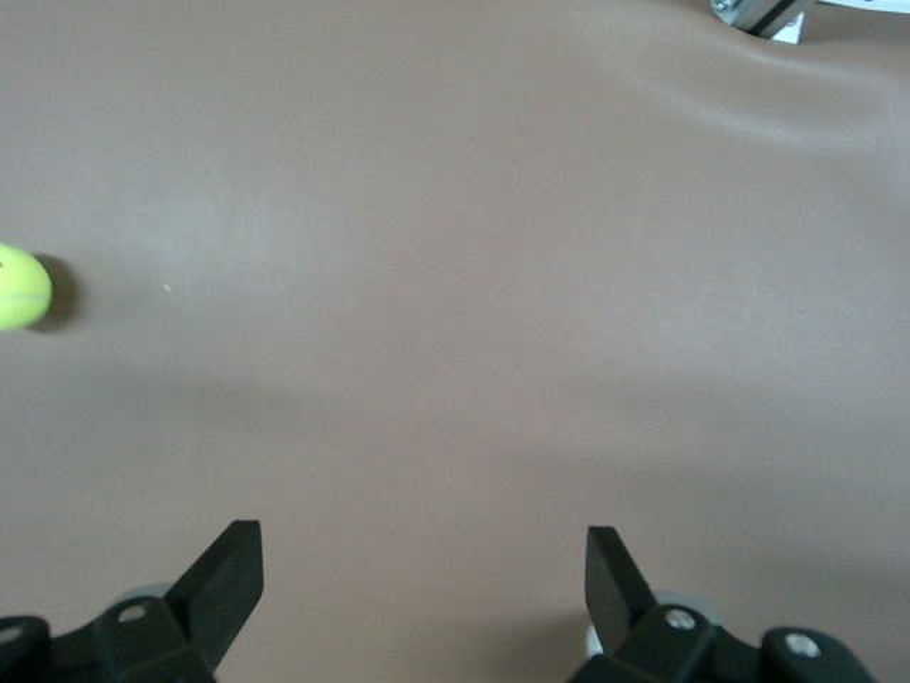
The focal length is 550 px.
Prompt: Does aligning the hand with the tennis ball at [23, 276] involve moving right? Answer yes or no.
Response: No.

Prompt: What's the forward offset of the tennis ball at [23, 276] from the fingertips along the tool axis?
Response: About 27.6 cm.

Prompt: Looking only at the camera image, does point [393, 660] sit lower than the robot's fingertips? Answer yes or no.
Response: Yes.

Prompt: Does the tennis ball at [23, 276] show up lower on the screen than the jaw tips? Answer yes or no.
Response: No.

